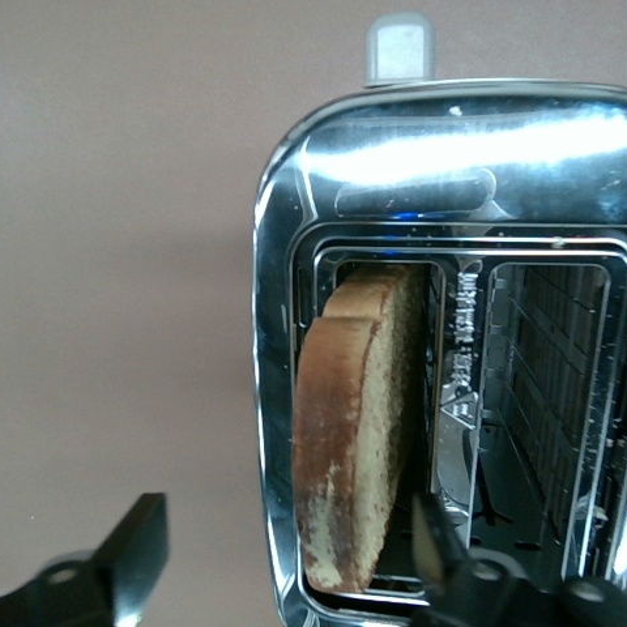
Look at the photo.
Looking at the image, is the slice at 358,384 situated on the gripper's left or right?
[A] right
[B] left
A
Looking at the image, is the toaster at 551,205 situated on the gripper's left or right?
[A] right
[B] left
A
